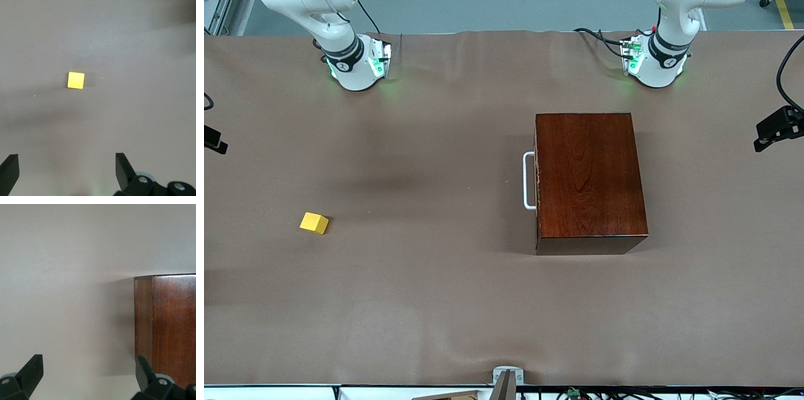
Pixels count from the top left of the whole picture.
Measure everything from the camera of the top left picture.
[INFO] the yellow block at [75, 80] est. width: 53 millimetres
[INFO] depth reading for the yellow block at [75, 80]: 520 millimetres
